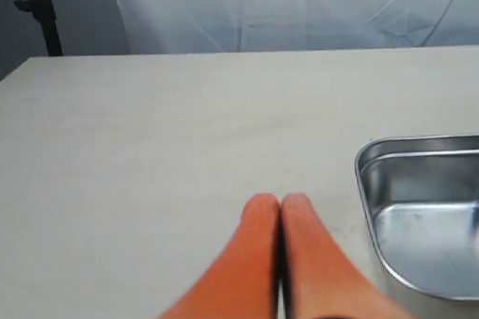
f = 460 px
the box @ x=370, y=159 offset from the gripper tips along pointing direction (millimetres):
232
the box @ x=370, y=159 left-right relation to gripper:
right
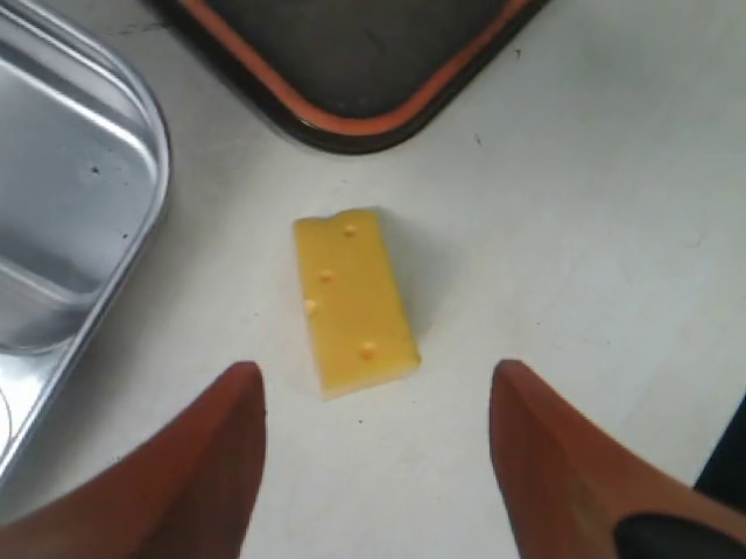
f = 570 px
the wedge @ x=353, y=301 offset from the gripper tips along pointing direction (millimetres):
73
